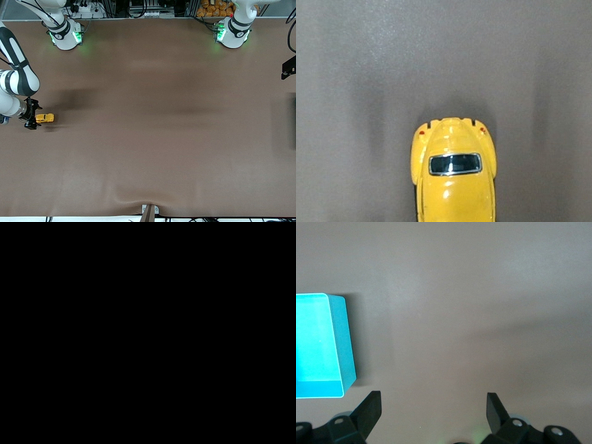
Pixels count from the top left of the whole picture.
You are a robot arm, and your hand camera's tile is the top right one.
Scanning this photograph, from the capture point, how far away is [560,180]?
0.676 feet

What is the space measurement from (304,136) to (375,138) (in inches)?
1.61

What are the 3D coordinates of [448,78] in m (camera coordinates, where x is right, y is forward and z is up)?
(0.003, 0.200, 0.019)

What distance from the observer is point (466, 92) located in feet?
0.658

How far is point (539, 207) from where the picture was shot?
207 millimetres

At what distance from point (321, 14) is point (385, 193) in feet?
0.360

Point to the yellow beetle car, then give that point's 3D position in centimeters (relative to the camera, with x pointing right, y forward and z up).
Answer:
[454, 212], at (0.6, 17.3, -5.4)

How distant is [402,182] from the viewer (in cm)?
20.4

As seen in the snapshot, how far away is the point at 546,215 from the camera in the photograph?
0.208 metres

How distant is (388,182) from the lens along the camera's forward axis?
0.204m

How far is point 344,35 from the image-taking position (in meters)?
0.196

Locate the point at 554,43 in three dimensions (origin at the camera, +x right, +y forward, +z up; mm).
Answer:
(67, 199, 41)

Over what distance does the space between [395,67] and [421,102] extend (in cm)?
2.5

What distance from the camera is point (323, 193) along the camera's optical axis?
203 mm

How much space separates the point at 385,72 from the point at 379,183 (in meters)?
0.067
